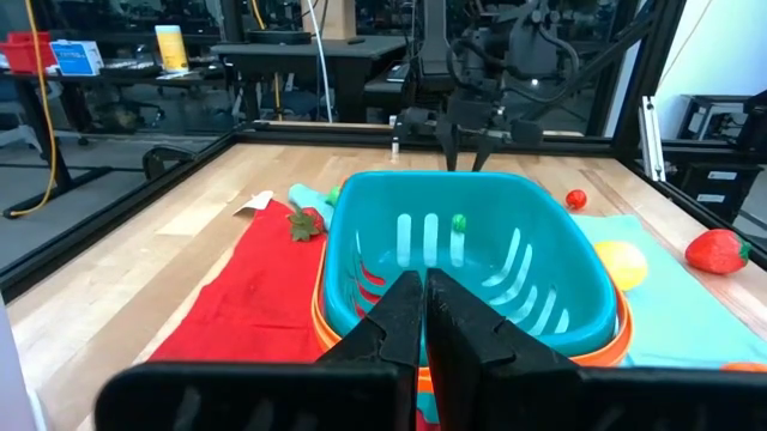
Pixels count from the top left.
Question: The strawberry at x=717, y=250: still ahead of the fingertips after they advance 50 centimeters in the direction they face? Answer in JSON.
Answer: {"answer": false}

Question: how far is the small teal plastic basket at x=520, y=258 in front of gripper along the direction its pointing
In cm, please. Answer in JSON.
Answer: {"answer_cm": 20.3}

Question: Left/right offset of the small teal plastic basket at x=520, y=258 with respect to the end effector (cm)? Answer in JSON. Count right as positive.
Answer: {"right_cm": 10.3}

